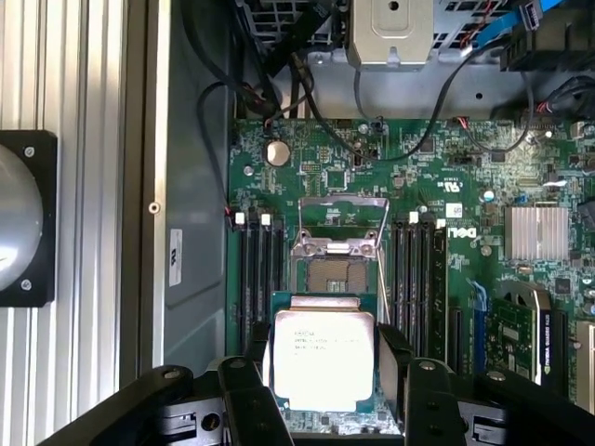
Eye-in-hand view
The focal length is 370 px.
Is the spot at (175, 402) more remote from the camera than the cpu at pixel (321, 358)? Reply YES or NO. NO
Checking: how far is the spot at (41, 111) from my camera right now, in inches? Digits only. 13.4
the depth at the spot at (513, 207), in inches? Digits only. 11.3
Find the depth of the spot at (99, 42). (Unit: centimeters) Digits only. 33.9
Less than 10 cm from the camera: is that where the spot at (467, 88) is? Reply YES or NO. NO
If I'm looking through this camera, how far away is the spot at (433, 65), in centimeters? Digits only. 32.0
